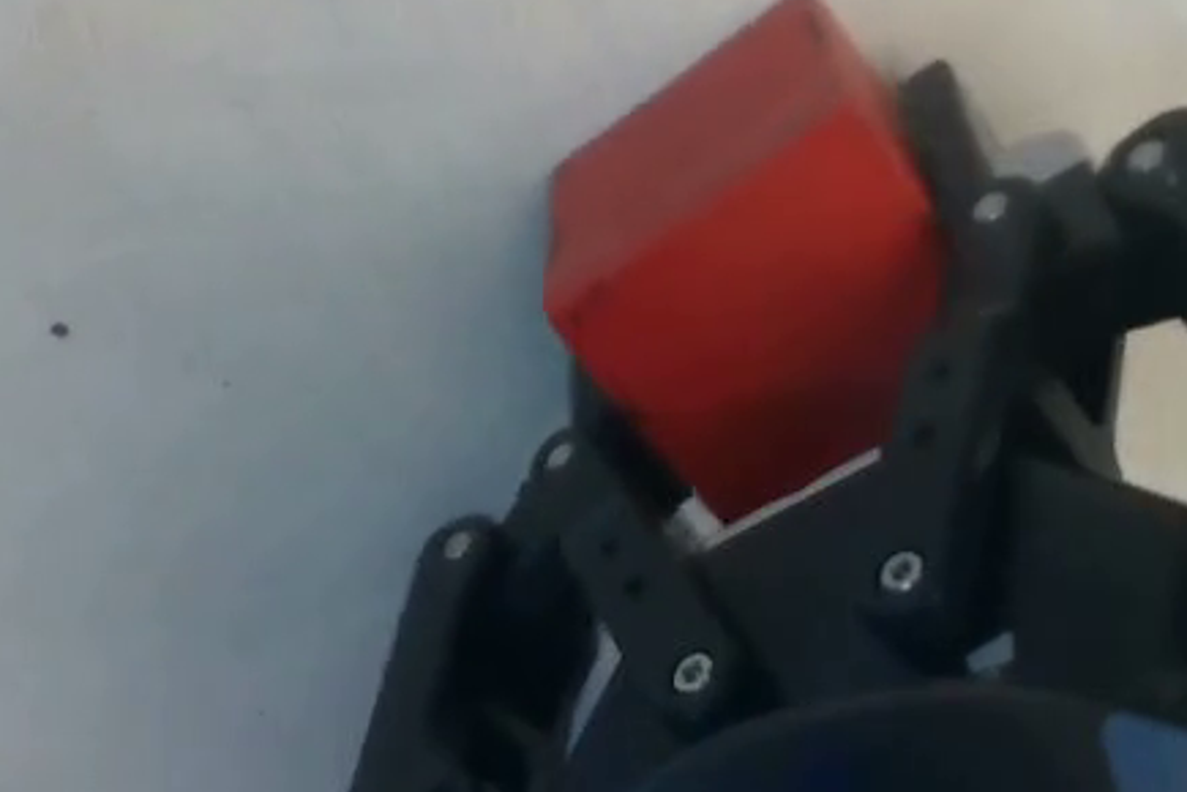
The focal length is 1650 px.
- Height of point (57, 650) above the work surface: 0mm
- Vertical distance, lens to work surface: 246mm
